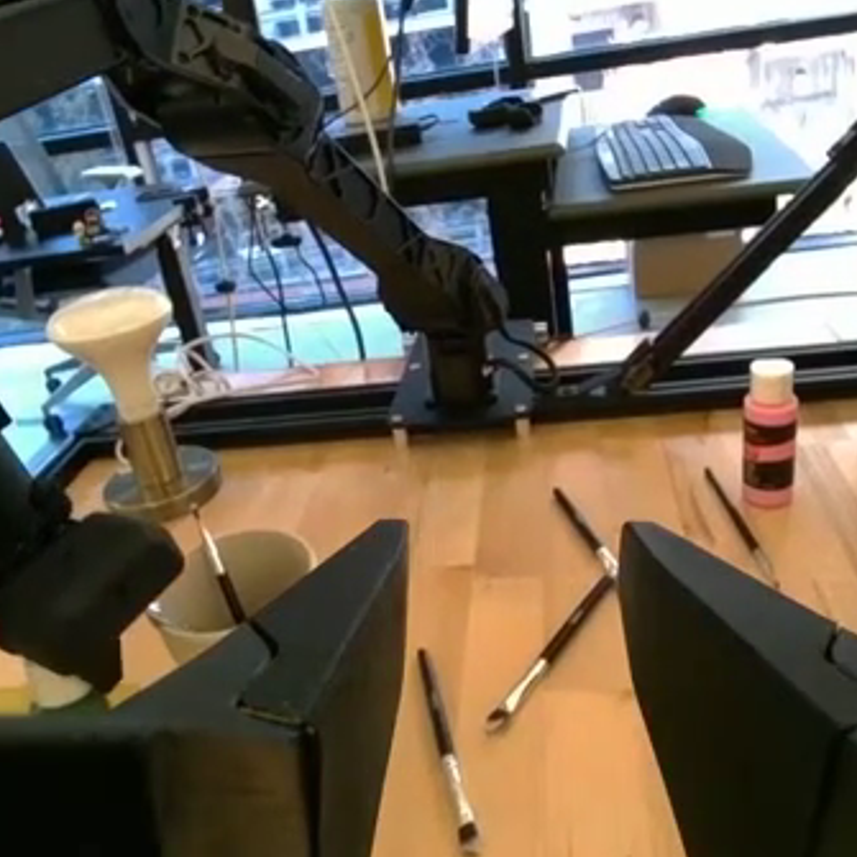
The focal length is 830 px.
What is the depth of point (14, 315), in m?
2.893
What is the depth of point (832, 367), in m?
0.715
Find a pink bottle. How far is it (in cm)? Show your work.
Position in the image: (771, 402)
Endpoints: (766, 508), (774, 359)
Size in the image = sqrt((774 - 766)^2 + (508 - 359)^2) = 149 px
True size: about 10.5 cm
Distance = focal length * true size / size in the image = 830 * 10.5 / 149 = 58.5 cm
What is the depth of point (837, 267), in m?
3.143
